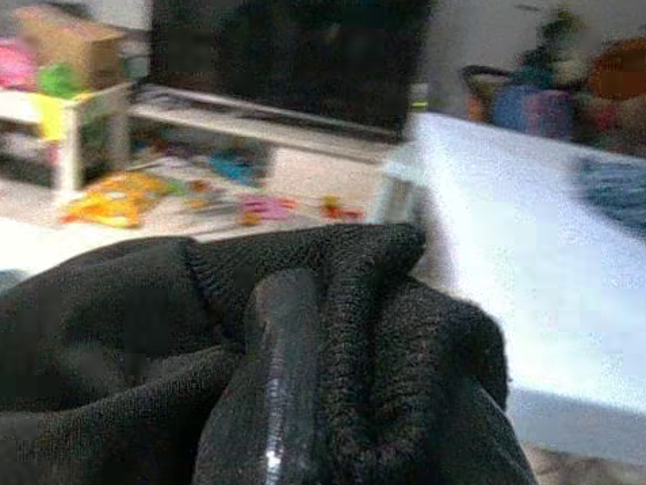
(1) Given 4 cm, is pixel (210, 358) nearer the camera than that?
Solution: No.
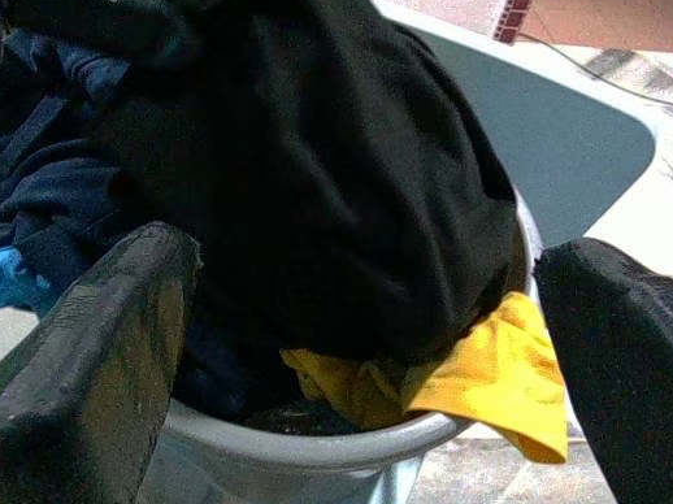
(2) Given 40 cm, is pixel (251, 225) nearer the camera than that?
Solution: Yes.
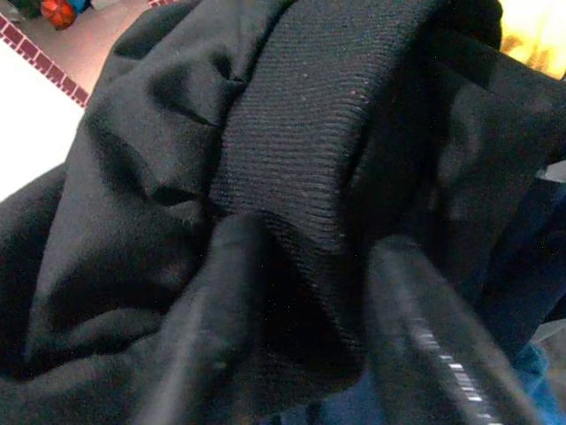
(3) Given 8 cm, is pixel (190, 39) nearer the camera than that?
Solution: No.
